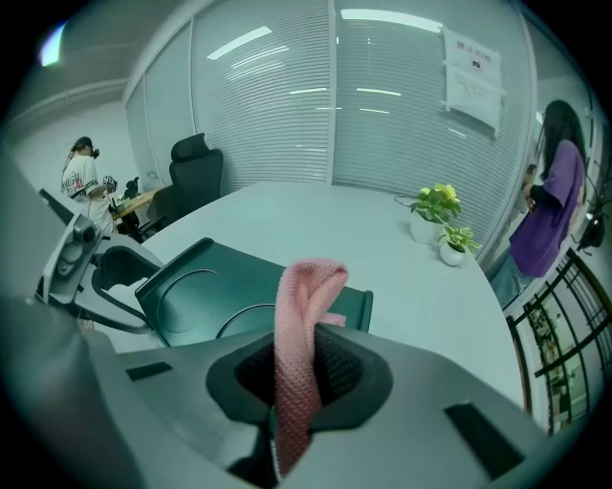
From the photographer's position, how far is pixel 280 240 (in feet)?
1.05

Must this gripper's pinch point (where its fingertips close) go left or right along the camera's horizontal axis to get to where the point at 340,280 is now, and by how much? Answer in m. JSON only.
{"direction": "right", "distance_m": 0.032}

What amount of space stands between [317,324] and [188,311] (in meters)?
0.13

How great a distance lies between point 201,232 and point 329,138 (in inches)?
27.52

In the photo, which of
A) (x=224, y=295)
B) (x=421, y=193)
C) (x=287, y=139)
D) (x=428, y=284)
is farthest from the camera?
(x=287, y=139)

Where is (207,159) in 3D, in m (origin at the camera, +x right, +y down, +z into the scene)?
(-0.677, -0.619, 0.793)

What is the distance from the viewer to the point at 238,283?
14.8 cm

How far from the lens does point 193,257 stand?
178 millimetres

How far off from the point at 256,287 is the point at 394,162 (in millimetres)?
794

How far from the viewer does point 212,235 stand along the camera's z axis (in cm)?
34.2

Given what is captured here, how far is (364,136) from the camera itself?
56.1cm

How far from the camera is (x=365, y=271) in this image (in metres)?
0.24

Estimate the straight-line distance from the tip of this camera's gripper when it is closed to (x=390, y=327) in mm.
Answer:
144

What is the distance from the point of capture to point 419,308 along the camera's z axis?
18.1 centimetres

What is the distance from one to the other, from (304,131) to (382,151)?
409mm

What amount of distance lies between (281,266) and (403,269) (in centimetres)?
23.0

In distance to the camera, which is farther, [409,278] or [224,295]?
[409,278]

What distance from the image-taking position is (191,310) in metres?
0.12

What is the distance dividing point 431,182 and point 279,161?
835mm

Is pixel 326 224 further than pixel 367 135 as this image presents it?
No

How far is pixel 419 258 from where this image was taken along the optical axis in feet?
0.89

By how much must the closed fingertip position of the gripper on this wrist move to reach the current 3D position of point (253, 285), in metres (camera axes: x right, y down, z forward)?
(-0.048, -0.014, 0.040)

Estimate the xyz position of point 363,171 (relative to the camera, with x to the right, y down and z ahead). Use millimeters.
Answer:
(298, -396, 664)

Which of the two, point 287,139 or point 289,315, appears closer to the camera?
point 289,315

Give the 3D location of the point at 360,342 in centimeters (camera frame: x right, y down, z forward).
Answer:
(2.9, 5.0, 6.7)

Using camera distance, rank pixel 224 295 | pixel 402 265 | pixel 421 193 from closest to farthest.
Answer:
pixel 224 295
pixel 402 265
pixel 421 193

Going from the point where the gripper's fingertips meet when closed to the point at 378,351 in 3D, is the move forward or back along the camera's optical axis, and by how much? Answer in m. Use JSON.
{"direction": "back", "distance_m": 0.051}
